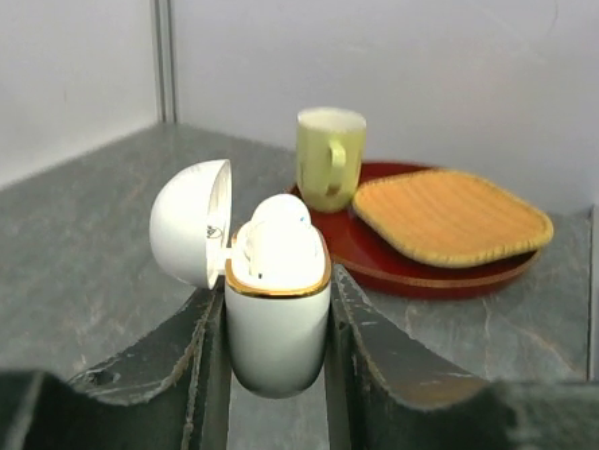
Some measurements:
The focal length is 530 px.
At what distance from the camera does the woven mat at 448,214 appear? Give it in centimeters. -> I'd estimate 65.6 centimeters.
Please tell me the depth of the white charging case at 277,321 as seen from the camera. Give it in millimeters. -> Maybe 105 millimeters.
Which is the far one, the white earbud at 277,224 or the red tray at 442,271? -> I'd go with the red tray.
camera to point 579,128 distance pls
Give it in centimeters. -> Approximately 70.2 centimeters.
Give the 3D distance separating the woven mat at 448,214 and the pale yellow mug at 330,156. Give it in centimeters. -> It's about 17.1 centimeters.
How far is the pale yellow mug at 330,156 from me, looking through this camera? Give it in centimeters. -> Its depth is about 60.5 centimeters.
